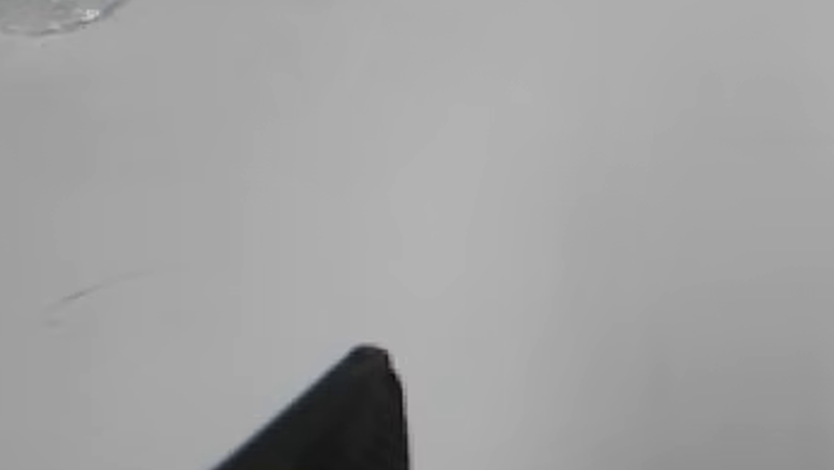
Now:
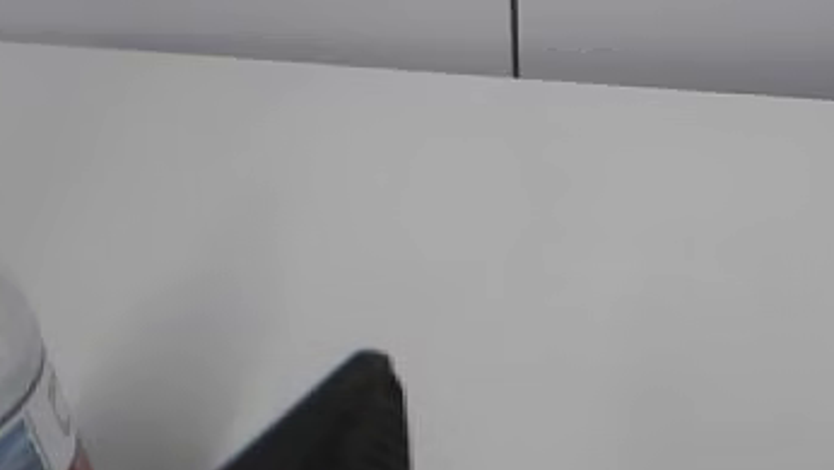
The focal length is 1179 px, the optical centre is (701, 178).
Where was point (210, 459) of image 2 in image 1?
out of view
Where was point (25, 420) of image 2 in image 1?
out of view
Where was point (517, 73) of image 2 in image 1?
out of view
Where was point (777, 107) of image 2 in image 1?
out of view
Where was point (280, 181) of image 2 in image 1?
out of view
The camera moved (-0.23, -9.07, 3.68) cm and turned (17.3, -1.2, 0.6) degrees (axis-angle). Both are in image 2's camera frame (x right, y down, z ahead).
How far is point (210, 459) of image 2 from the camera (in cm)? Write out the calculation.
Same point in image 1: out of view, so can't triangulate
Depth ≈ 46.1 cm
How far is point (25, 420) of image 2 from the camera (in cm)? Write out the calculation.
Same point in image 1: out of view, so can't triangulate
Depth ≈ 32.4 cm
